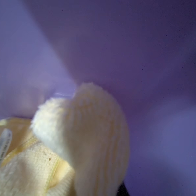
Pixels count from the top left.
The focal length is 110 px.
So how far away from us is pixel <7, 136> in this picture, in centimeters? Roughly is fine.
around 10 centimeters
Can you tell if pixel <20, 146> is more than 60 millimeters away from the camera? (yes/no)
yes
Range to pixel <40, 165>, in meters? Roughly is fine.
around 0.09 meters
